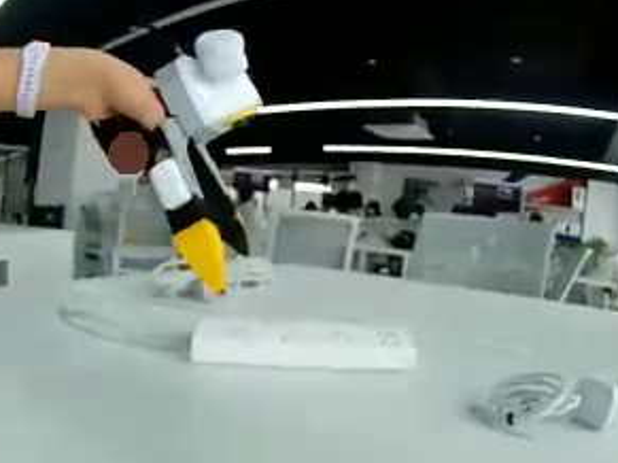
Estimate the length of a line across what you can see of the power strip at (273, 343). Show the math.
Actual size ≈ 20.2 cm
Edges: (192, 339), (414, 350)
Size in the image = √((414 − 192)² + (350 − 339)²) = 222 px
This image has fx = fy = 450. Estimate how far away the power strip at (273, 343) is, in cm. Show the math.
Distance from the camera = focal length × actual size / size in the image = 450 × 20.2 / 222 = 40.9 cm
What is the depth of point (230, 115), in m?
0.328
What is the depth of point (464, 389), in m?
0.370
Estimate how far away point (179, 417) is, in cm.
26.5
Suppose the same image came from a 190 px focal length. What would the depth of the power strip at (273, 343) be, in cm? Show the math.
Distance from the camera = focal length × actual size / size in the image = 190 × 20.2 / 222 = 17.3 cm
